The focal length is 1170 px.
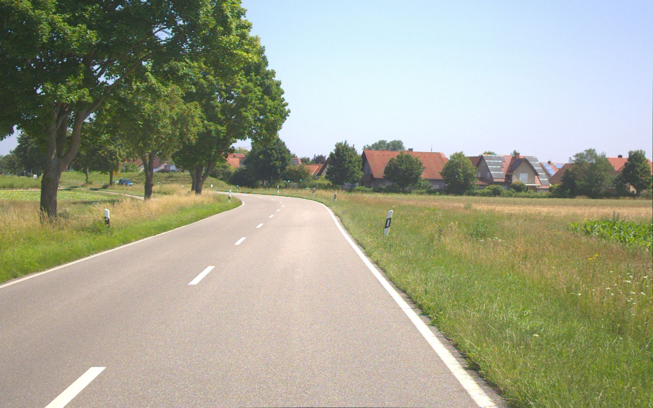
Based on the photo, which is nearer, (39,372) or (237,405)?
(237,405)

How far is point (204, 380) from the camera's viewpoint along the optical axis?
30.0 ft

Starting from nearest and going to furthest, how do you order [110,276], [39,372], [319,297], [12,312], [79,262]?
[39,372], [12,312], [319,297], [110,276], [79,262]

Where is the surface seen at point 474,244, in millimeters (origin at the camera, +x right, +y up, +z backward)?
(3427, -1015, -26589)

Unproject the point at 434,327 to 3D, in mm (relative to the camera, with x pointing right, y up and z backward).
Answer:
(1196, -1384, -12667)

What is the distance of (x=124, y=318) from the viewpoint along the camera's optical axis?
1317 cm

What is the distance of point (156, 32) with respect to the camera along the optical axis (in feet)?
112

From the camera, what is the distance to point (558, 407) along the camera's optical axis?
7375 mm

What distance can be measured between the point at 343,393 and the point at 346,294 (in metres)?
7.56

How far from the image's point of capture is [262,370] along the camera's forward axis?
9573 mm

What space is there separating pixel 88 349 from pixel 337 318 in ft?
11.4

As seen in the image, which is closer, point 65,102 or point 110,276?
point 110,276

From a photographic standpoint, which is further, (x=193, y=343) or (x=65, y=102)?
(x=65, y=102)

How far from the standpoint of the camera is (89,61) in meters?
34.6

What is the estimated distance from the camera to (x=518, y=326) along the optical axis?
11315 mm

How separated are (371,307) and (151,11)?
68.3ft

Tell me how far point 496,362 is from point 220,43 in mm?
27675

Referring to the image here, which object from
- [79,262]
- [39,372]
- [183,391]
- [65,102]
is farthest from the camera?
[65,102]

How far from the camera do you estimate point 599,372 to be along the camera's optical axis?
882cm

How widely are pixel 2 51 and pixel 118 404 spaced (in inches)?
1186

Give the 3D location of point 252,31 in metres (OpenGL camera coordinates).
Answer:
(-2.28, 5.28, -36.83)

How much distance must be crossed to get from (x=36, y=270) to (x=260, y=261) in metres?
4.88

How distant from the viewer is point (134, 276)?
19.3 m
